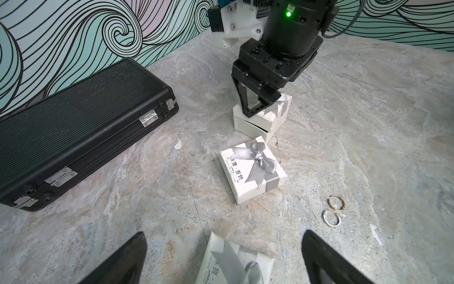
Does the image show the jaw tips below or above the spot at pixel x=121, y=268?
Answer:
above
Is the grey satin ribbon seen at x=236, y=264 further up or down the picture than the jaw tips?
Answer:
down
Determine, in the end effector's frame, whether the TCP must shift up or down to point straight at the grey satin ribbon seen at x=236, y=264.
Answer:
down
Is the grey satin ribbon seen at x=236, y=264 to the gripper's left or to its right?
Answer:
right
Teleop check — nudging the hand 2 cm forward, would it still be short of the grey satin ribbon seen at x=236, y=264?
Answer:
yep
